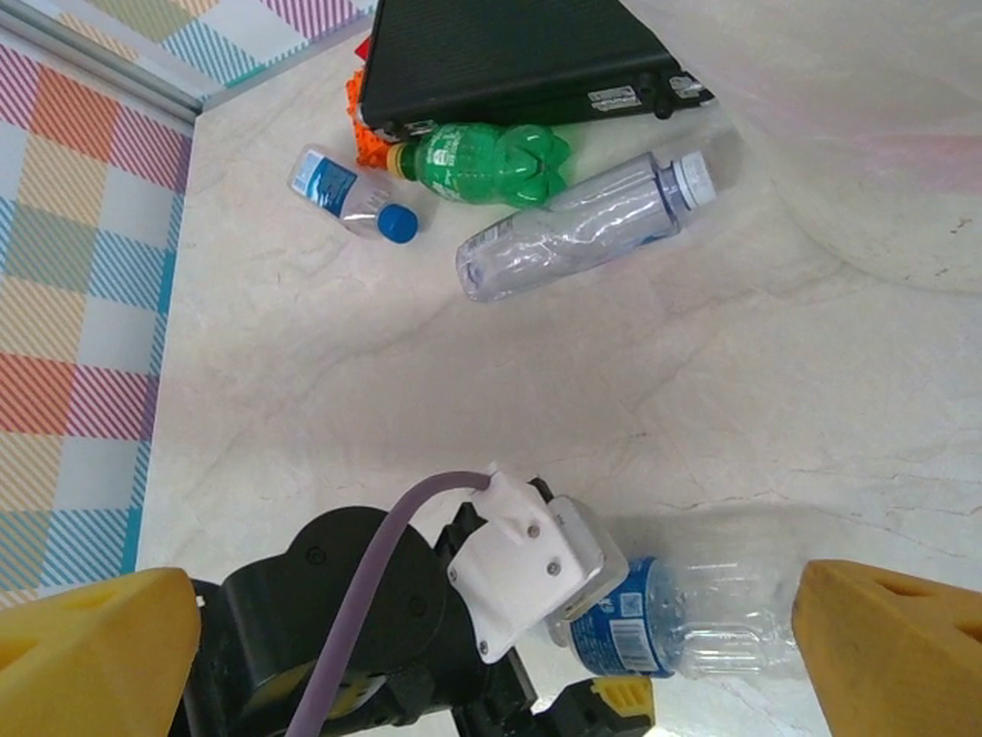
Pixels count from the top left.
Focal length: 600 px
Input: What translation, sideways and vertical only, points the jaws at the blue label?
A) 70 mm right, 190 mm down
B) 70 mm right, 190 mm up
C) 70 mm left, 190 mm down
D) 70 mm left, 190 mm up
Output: A) 70 mm right, 190 mm down
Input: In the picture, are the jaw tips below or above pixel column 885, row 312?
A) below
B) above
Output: A) below
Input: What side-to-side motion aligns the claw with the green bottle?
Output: 3 mm left
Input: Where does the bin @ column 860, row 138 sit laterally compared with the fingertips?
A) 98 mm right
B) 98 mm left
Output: A) 98 mm right
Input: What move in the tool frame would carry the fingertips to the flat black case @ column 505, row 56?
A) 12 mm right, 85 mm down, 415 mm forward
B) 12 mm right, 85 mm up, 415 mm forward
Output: B) 12 mm right, 85 mm up, 415 mm forward
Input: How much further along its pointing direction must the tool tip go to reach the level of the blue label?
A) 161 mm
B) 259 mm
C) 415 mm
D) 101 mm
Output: A) 161 mm
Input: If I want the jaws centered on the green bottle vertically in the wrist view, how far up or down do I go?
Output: 14 mm up
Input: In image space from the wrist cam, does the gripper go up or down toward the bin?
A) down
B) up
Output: B) up
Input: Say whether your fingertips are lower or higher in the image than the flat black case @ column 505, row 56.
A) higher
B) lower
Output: B) lower
